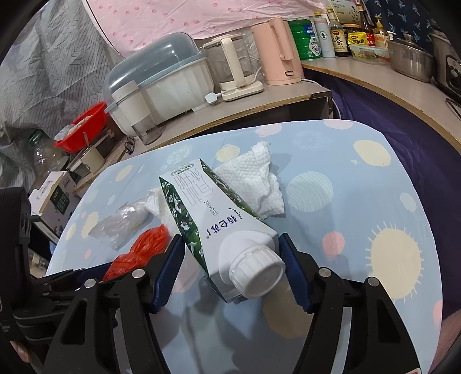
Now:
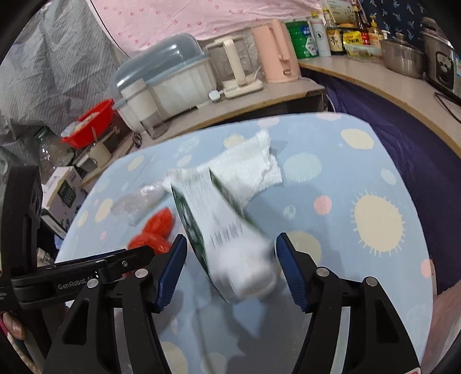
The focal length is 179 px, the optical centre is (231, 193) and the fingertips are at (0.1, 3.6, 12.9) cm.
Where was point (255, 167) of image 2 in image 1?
[251, 190]
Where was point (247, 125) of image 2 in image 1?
[244, 133]
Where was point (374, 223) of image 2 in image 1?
[392, 264]
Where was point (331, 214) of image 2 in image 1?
[343, 253]
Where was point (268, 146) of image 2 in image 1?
[267, 163]
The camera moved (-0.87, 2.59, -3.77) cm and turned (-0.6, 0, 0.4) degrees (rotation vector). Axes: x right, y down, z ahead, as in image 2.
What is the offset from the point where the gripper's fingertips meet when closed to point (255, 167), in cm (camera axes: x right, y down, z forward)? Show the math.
Same point in image 1: (251, 190)
Lens distortion: small
With the camera's turn undone = (251, 190) rotated by (0.6, 0, -0.4) degrees = (251, 188)
Disparity in y = 188 - 167 = 21 px
Pixels from centre = 188 - 193 = -5 px
Depth = (focal length * move down - pixels from centre * move ahead) / disparity = (179 * 2.59 - (-5) * (-3.77)) / 21 = (463.61 - 18.85) / 21 = 444.76 / 21 = 21.2 cm
Right of the camera = (x - centre x) * depth / focal length = (255 - 231) * 21.2 / 179 = 2.8 cm
Down from the camera = (y - centre y) * depth / focal length = (167 - 193) * 21.2 / 179 = -3.1 cm
Offset = (right, down, depth) - fingertips = (2.8, -3.1, 21.2) - (0.1, 3.6, 12.9) = (2.7, -6.7, 8.3) cm
Between the fingers? no
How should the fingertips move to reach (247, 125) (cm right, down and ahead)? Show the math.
Same point in image 1: (244, 133)
Lens distortion: small
With the camera's turn undone = (244, 133) rotated by (0.6, 0, -0.4) degrees = (244, 131)
Disparity in y = 131 - 125 = 6 px, too small to triangulate
Depth by eye ≈ 30.4 cm
Right of the camera ≈ 2.8 cm
Down from the camera ≈ -12.2 cm
Offset = (right, down, depth) - fingertips = (2.8, -12.2, 30.4) - (0.1, 3.6, 12.9) = (2.7, -15.8, 17.5) cm
Between the fingers? no
